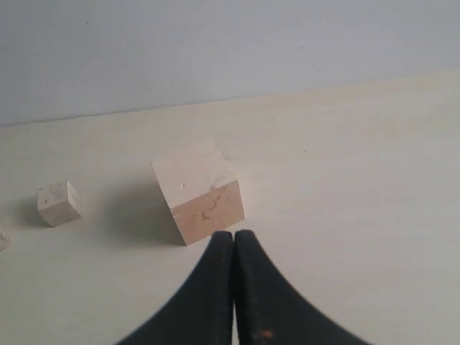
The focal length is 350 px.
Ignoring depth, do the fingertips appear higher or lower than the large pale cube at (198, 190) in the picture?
Lower.
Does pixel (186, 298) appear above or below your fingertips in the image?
Below.
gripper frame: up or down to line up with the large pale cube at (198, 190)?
Down.
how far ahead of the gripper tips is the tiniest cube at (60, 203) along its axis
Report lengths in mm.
310 millimeters.
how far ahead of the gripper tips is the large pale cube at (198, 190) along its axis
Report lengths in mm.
249 millimeters.
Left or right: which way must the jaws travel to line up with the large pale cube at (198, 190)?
Left.
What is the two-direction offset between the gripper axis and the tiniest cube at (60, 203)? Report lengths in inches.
8.4 inches left and 5.5 inches down.
